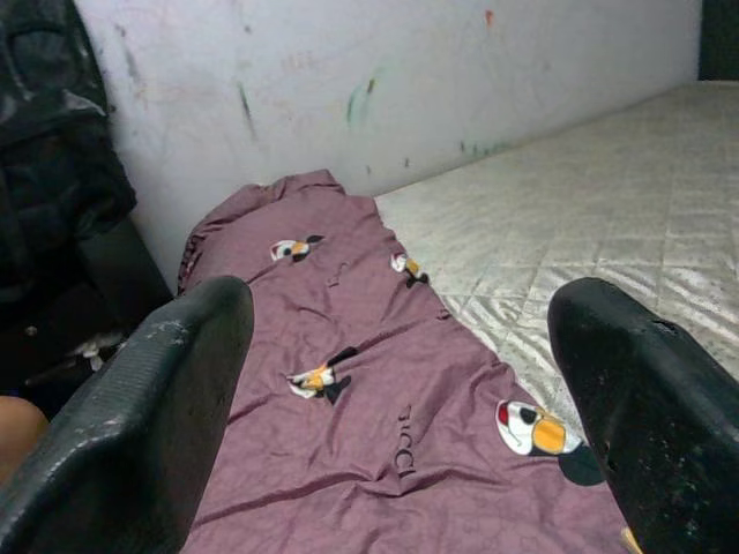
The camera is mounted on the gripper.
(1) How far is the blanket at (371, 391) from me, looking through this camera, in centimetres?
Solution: Roughly 61.5 centimetres.
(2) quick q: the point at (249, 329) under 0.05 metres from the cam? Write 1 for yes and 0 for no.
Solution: 0
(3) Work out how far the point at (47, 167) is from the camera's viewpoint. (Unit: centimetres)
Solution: It's about 82.0 centimetres away.
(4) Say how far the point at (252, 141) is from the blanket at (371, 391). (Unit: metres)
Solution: Estimated: 0.839 metres.
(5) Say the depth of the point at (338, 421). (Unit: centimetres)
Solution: The camera is 58.9 centimetres from the point at (338, 421).
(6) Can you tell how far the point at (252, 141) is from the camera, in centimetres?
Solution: About 121.5 centimetres from the camera.
